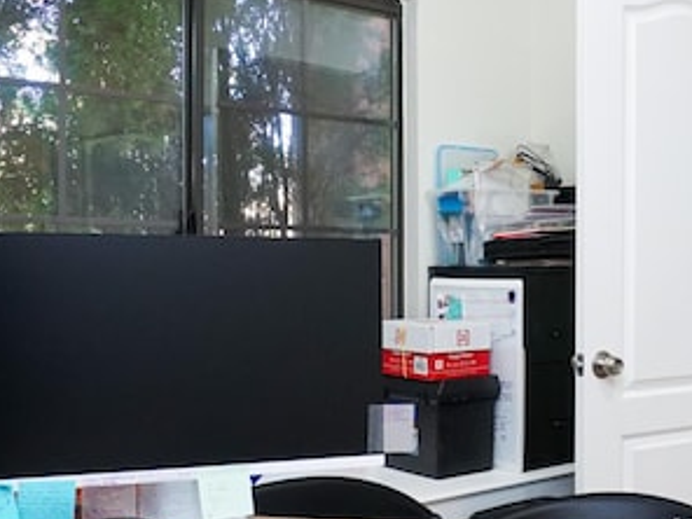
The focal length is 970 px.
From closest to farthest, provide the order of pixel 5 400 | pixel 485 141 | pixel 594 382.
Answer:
pixel 5 400 → pixel 594 382 → pixel 485 141

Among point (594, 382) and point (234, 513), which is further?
point (594, 382)

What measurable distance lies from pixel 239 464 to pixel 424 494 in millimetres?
1146

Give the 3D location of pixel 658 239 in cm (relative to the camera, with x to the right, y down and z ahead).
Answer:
(91, -6, 275)

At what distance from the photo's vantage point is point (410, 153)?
3.41m

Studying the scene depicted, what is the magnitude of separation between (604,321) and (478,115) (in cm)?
114

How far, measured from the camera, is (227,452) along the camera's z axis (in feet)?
5.36

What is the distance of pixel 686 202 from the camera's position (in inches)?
110

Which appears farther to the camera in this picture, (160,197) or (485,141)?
(485,141)

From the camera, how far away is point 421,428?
2.84m

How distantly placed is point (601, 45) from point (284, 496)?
1537 millimetres

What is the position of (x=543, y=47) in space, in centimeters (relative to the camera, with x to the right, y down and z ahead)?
(75, -80, 365)

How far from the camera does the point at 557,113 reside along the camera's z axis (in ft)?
11.8

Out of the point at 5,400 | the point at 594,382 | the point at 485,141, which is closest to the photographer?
the point at 5,400

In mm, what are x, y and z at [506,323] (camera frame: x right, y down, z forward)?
(491, 196, 2930)

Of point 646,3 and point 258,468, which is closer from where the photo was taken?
point 258,468

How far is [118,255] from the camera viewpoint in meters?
1.60

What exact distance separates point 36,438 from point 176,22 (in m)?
1.79

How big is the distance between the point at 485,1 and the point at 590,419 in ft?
5.54

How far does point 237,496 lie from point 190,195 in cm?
153

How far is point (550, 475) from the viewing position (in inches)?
115

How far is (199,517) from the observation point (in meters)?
1.68

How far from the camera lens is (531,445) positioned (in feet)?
9.53
